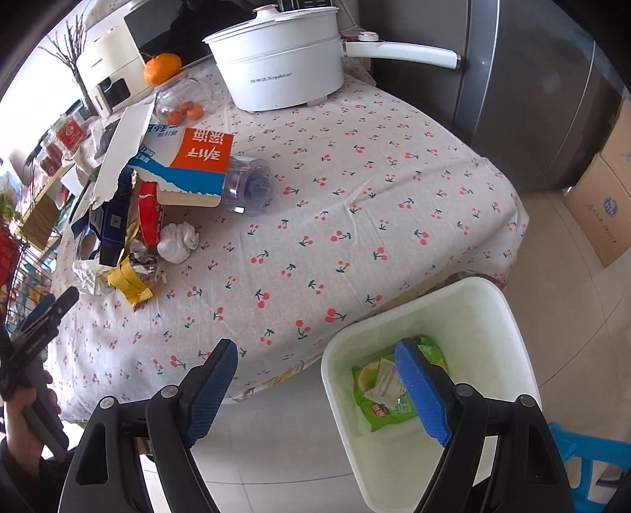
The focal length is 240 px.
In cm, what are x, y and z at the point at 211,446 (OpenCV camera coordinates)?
(-23.9, 38.4, 41.6)

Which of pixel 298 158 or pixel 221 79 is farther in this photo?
pixel 221 79

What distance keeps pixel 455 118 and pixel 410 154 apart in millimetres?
270

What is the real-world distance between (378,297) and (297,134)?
10.04 inches

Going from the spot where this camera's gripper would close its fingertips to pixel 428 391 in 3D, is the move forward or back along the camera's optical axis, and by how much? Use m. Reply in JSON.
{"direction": "back", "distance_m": 0.055}

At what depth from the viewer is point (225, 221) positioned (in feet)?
0.823

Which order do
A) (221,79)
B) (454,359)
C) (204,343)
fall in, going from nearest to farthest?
(204,343), (454,359), (221,79)

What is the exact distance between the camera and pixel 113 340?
8.04 inches

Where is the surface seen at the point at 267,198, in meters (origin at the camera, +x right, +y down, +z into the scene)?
(-0.053, -0.085, 0.249)

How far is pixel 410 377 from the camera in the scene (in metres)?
0.092

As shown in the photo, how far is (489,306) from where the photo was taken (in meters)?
0.234

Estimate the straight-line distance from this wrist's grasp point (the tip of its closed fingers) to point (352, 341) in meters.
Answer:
0.121

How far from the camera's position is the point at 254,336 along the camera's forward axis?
7.53 inches

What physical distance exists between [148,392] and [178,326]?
9.1 centimetres

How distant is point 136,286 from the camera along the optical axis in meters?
0.195

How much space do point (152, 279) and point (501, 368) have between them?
16.96 inches

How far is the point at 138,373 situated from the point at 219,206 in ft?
0.697

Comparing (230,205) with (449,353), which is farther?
(449,353)

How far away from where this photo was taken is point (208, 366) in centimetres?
8.7

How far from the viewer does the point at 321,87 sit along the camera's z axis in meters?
0.306

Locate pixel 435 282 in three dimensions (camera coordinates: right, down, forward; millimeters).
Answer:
(124, 5, 232)

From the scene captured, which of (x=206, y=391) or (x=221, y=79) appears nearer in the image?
(x=206, y=391)

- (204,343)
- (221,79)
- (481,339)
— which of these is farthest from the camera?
(221,79)

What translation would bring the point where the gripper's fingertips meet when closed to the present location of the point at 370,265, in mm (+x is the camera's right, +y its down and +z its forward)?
(44, -47, 72)

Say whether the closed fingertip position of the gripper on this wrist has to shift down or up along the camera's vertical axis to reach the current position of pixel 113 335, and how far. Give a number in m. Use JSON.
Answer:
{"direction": "down", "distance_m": 0.032}

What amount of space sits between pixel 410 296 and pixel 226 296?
0.570ft

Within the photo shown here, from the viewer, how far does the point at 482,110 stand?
27.8 cm
